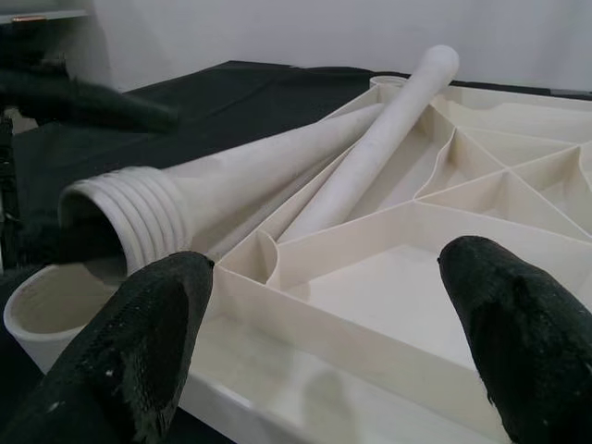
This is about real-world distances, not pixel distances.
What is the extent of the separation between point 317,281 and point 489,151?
21.1cm

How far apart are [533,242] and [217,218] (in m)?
0.176

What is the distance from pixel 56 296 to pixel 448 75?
38.9 centimetres

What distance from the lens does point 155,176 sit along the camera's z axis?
0.592 feet

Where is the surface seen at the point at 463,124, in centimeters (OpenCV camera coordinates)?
(16.6, -9.5, 37.0)

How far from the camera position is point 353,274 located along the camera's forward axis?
213 mm

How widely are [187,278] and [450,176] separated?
275 millimetres

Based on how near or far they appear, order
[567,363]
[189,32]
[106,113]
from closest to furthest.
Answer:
[567,363] → [106,113] → [189,32]

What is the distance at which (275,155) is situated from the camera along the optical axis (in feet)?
0.856

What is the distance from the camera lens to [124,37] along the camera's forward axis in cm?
84.9

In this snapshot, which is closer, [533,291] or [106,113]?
[533,291]

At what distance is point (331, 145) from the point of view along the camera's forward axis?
311 millimetres

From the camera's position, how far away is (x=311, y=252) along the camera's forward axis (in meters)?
0.209

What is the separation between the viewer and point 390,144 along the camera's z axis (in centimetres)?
31.3

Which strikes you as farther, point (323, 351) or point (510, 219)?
point (510, 219)

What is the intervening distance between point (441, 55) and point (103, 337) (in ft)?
1.369

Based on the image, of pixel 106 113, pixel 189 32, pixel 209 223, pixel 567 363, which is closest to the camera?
pixel 567 363

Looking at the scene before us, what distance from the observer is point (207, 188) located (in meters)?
0.206

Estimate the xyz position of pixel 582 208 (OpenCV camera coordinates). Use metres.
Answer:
(0.192, -0.008, 0.250)

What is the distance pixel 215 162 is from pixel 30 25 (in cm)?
87.4

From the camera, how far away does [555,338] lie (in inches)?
2.41

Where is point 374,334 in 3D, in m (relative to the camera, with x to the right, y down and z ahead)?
(0.032, 0.047, 0.156)

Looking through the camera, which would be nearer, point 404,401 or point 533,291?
point 533,291
